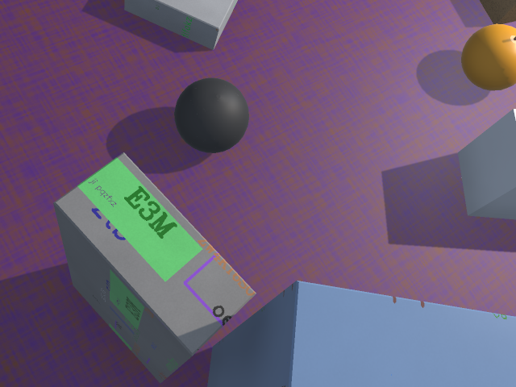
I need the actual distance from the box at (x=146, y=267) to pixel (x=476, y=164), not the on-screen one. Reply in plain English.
The box at (x=146, y=267) and pixel (x=476, y=164) are 33.9 centimetres apart.
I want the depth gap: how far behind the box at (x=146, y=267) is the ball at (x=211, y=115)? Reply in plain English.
How much farther the ball at (x=211, y=115) is than the box at (x=146, y=267) from the camera: 16.1 centimetres.
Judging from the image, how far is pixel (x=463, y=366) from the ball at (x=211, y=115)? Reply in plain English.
Measured in 3D, the distance from pixel (x=463, y=366) to the ball at (x=211, y=115) is 24.9 centimetres.
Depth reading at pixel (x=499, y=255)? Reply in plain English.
In this image, the depth of pixel (x=499, y=255) is roughly 48.6 centimetres.
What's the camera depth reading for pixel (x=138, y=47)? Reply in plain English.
Measured from the camera, pixel (x=138, y=47) is 47.8 centimetres away.
